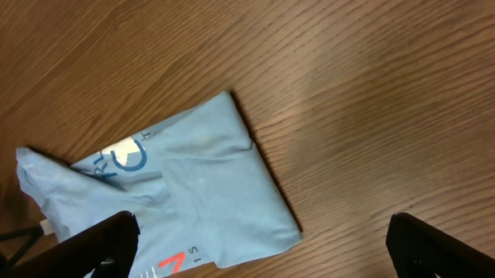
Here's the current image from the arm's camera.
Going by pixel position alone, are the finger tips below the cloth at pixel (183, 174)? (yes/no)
Yes.

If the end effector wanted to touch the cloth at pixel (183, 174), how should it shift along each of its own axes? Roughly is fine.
Shift 4 in left, 5 in down and 9 in forward.

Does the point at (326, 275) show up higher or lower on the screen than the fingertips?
In the camera image, the point at (326, 275) appears lower than the fingertips.

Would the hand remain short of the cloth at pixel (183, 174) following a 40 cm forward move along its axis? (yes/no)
No

